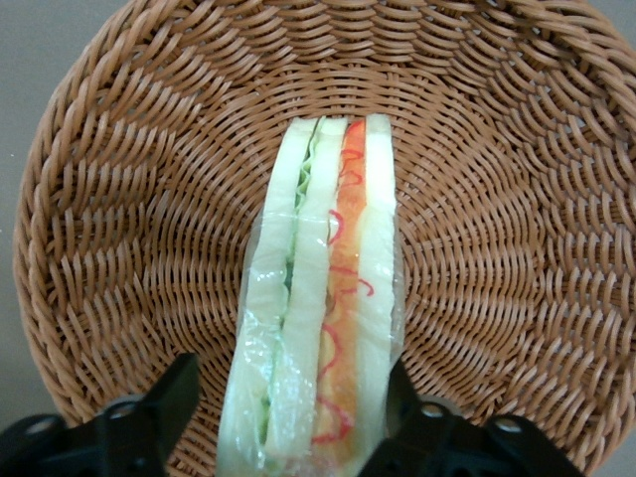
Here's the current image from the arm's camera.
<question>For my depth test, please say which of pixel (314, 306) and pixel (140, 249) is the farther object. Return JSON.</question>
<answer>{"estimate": "pixel (140, 249)"}</answer>
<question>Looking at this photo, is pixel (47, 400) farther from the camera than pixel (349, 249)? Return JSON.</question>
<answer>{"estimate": true}</answer>
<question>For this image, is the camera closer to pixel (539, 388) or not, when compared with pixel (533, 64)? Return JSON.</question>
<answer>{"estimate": false}</answer>
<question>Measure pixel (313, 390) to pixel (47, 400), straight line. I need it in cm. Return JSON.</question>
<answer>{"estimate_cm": 21.6}</answer>
